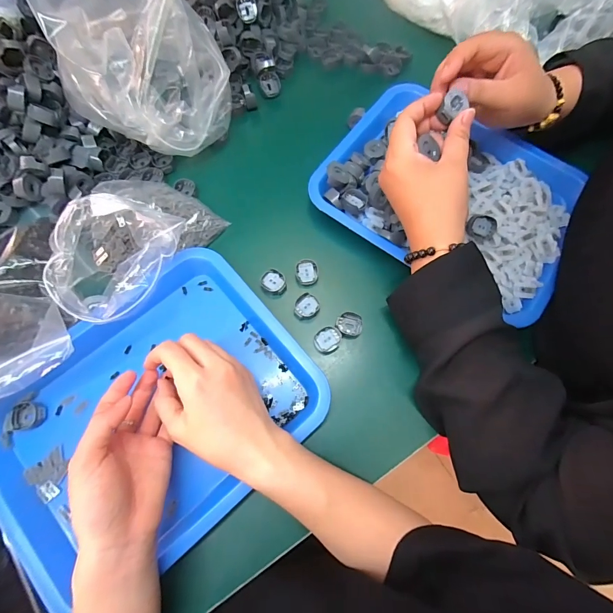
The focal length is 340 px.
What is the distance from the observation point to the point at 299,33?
48.3 cm

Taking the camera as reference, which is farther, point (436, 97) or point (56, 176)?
point (56, 176)

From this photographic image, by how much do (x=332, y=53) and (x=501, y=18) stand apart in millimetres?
212

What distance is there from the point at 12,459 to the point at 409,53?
2.215 feet

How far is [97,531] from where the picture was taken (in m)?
0.23

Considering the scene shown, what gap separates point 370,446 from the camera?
36.7 centimetres

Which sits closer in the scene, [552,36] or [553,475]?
[553,475]

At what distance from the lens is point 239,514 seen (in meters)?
0.32

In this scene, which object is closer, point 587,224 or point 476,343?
point 476,343

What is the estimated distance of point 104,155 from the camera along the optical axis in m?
0.42

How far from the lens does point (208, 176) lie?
1.414ft

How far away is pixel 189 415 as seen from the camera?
259 millimetres

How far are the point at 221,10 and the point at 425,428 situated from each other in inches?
22.70

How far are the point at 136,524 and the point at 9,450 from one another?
17.7 cm

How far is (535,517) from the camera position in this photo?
0.854 feet

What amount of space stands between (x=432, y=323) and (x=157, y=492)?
0.27m

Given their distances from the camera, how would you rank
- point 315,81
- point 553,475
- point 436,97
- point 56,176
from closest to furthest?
1. point 553,475
2. point 436,97
3. point 56,176
4. point 315,81

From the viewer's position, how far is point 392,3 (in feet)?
1.68

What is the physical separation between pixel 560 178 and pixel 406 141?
242mm

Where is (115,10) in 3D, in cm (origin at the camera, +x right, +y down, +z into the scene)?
(-21.4, -33.1, 38.6)

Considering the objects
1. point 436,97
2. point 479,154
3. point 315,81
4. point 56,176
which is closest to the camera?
point 436,97

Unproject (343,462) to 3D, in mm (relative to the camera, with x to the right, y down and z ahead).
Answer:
(39, 163, 361)

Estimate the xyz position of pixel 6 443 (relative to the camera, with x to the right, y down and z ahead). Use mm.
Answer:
(-284, 130, 327)
